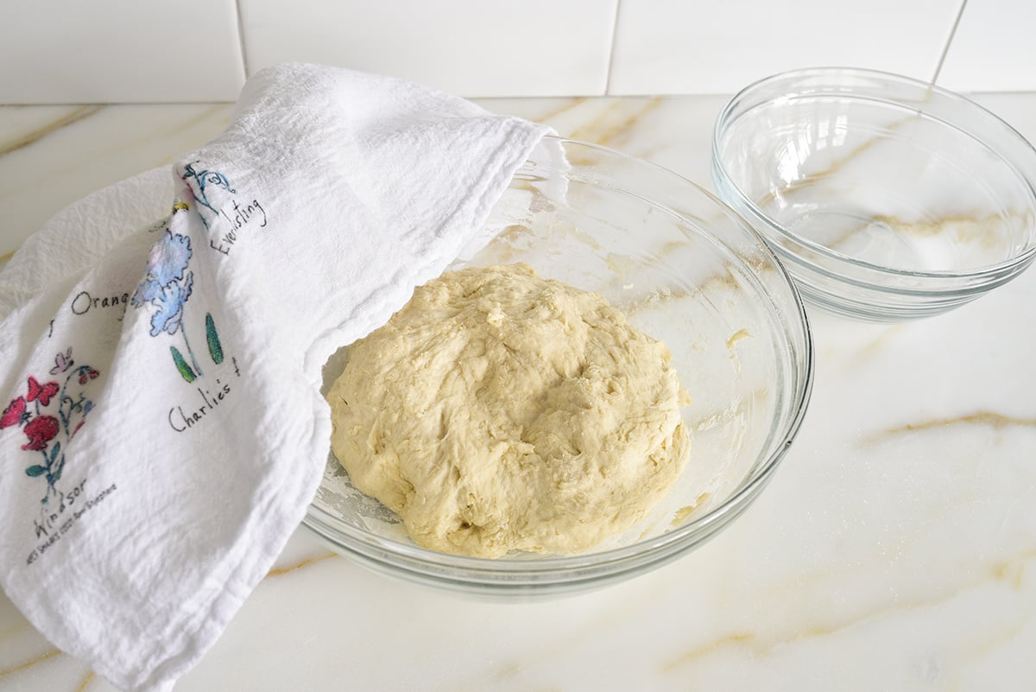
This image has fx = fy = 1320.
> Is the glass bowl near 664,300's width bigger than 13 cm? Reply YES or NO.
YES
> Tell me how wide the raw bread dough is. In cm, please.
17.1 cm
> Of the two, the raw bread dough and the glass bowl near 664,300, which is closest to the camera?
The raw bread dough
